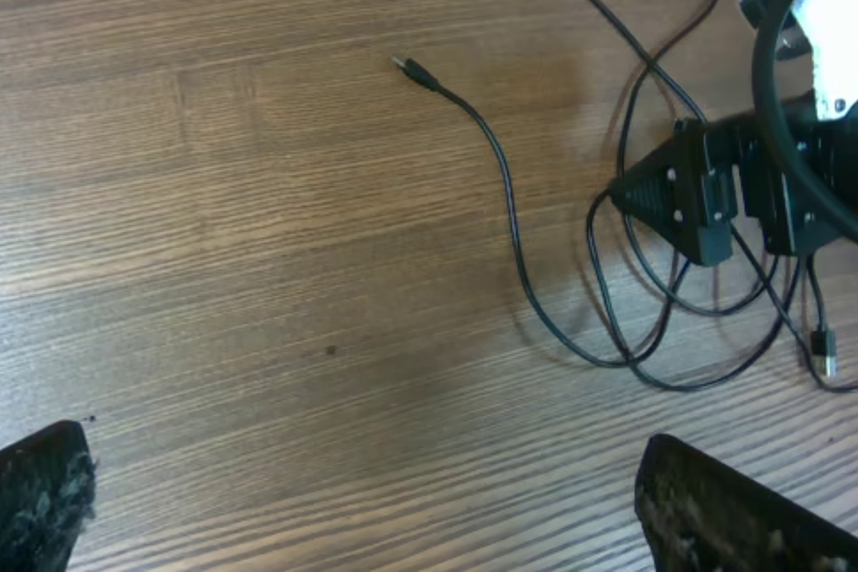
Q: Quick check: fingertips to the small plug @ column 412, row 68, along the approach axis, how far? I need it in cm. Answer in JSON.
A: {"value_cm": 26.5}
Q: Which way to the small plug @ column 412, row 68 from the tool tip, left or right? Answer in JSON.
A: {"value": "right"}
Q: Up or down, and how much, to bring the fingers in line with the small plug @ column 412, row 68 in the wrist camera picture? I need it in cm. Answer in JSON. Count down as positive.
A: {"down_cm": -2.4}
